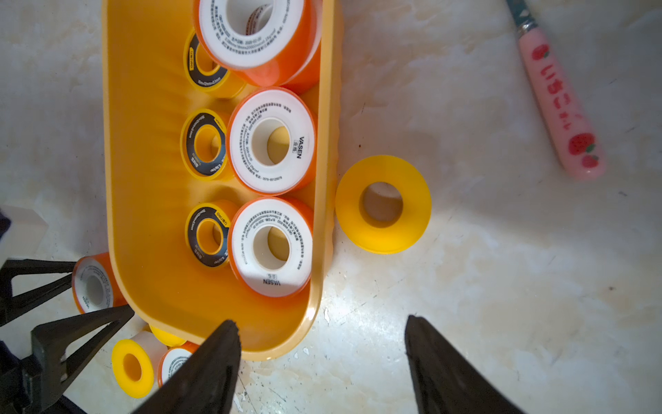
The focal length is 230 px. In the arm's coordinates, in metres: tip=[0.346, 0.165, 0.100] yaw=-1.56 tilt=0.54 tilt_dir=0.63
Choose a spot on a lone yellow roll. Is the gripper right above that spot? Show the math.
Lone yellow roll: at (383, 204)
Where the gripper would land: (363, 268)
Offset right in the picture ≈ 0.014 m
Offset up in the picture ≈ 0.046 m
Picture right, in the arm's axes = (cos(yaw), sin(yaw)) = (cos(-1.56), sin(-1.56)) = (0.011, -1.000)
Picture up, in the arm's axes = (-sin(yaw), cos(yaw)) = (1.000, 0.011)
Move = offset right · picture right + offset up · picture up = 0.014 · (0.011, -1.000) + 0.046 · (1.000, 0.011) = (0.046, -0.013) m
Target = tip + move = (0.346, 0.165) + (0.046, -0.013) = (0.392, 0.152) m
Distance to move = √(0.046² + (-0.013)²) = 0.048 m
Lined up (within 0.02 m)? 0.048 ≥ 0.02, so no
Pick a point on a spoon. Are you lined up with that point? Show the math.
Spoon: at (559, 118)
Where the gripper would land: (363, 268)
Offset right in the picture ≈ 0.109 m
Offset up in the picture ≈ 0.093 m
Picture right, in the arm's axes = (cos(yaw), sin(yaw)) = (cos(-1.56), sin(-1.56)) = (0.011, -1.000)
Picture up, in the arm's axes = (-sin(yaw), cos(yaw)) = (1.000, 0.011)
Move = offset right · picture right + offset up · picture up = 0.109 · (0.011, -1.000) + 0.093 · (1.000, 0.011) = (0.094, -0.108) m
Target = tip + move = (0.346, 0.165) + (0.094, -0.108) = (0.440, 0.057) m
Distance to move = √(0.094² + (-0.108)²) = 0.143 m
Lined up (within 0.02 m)? 0.143 ≥ 0.02, so no
